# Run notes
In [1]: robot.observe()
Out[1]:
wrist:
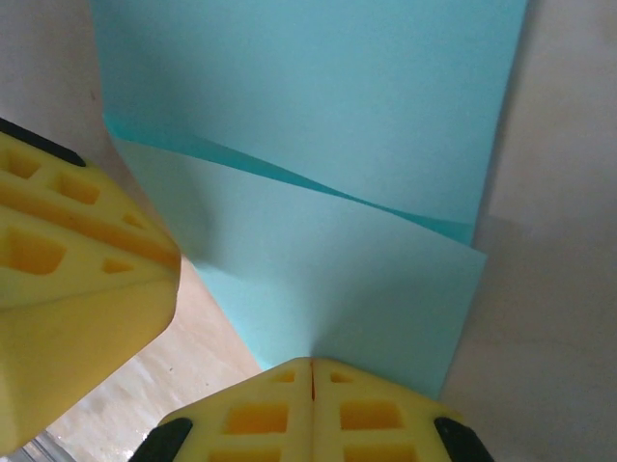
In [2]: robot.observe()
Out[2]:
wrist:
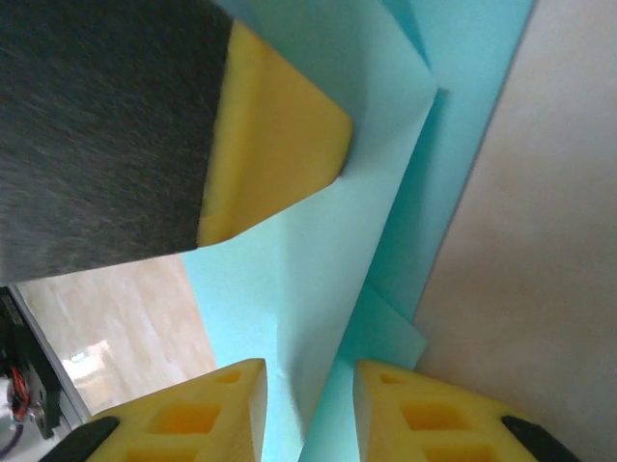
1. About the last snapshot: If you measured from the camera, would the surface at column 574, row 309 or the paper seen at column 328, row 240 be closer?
The nearer one is the surface at column 574, row 309.
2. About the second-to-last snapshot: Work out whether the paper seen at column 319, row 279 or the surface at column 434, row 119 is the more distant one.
Farther: the paper seen at column 319, row 279
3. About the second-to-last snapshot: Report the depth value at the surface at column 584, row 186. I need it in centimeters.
The surface at column 584, row 186 sits about 5cm away.
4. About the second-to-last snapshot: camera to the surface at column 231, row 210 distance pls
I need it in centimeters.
Roughly 9cm.
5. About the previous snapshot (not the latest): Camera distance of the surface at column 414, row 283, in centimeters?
Somewhere near 7cm.
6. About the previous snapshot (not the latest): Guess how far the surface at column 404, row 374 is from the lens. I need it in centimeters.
About 8cm from the camera.
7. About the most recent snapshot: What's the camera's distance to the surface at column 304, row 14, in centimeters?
9cm or so.
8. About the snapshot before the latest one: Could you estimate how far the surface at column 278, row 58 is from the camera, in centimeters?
It's roughly 7cm from the lens.
